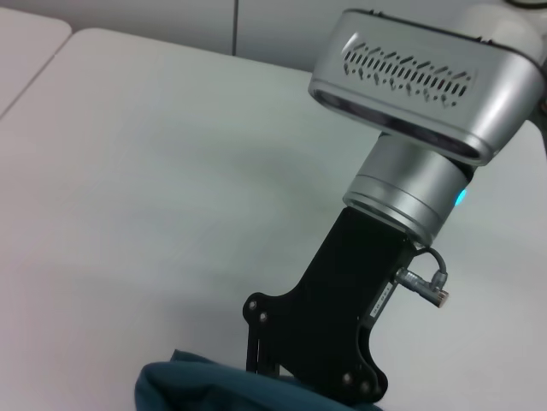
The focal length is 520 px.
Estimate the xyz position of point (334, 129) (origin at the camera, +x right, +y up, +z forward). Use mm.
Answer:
(75, 90, 590)

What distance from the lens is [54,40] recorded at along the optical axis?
645 millimetres

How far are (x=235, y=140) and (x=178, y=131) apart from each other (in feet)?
0.20

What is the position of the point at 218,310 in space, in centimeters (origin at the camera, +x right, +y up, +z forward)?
(-4.1, -8.4, 42.9)

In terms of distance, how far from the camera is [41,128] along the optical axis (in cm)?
54.6

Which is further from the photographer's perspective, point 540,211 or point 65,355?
point 540,211

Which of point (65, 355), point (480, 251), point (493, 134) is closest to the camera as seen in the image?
point (493, 134)

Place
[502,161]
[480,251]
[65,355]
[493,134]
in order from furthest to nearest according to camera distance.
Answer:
[502,161] → [480,251] → [65,355] → [493,134]

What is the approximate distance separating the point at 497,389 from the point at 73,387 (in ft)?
1.05

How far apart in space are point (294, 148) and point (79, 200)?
0.740 feet

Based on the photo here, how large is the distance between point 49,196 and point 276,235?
0.705ft

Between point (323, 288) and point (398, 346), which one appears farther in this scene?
point (398, 346)

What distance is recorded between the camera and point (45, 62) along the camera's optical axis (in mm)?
617

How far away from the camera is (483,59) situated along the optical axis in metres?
0.22

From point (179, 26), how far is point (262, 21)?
11.1 cm

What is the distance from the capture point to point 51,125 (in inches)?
21.61

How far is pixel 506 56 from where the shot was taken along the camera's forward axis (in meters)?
0.21

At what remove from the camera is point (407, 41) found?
0.23m

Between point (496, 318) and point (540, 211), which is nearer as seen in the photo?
point (496, 318)

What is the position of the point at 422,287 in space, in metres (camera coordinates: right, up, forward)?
(0.085, -0.043, 0.289)

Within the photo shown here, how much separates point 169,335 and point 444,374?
218 mm

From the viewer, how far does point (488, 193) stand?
54.8cm

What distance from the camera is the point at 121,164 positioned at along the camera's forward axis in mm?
523
